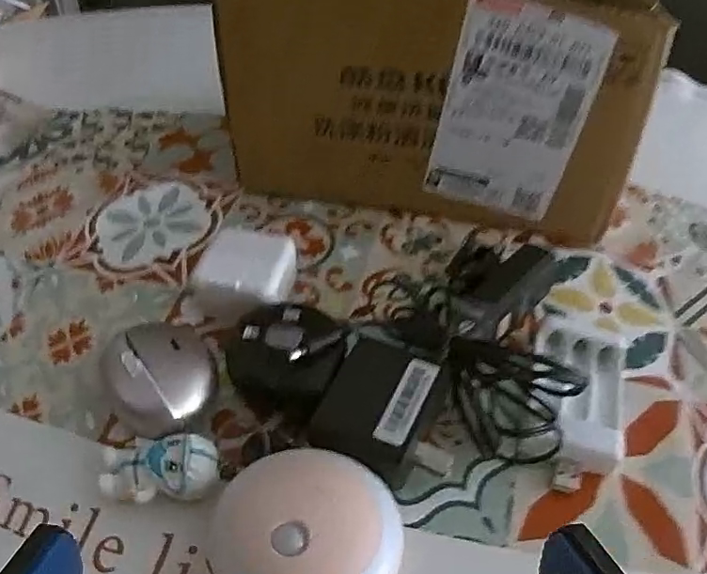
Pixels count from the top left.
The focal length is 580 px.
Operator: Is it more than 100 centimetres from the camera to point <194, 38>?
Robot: no
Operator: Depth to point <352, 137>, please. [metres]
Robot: 0.324 metres or so.
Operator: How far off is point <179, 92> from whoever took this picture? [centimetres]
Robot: 49.3 centimetres or so.
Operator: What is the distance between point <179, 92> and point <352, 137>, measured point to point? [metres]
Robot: 0.248 metres
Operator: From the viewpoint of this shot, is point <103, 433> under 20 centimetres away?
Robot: no
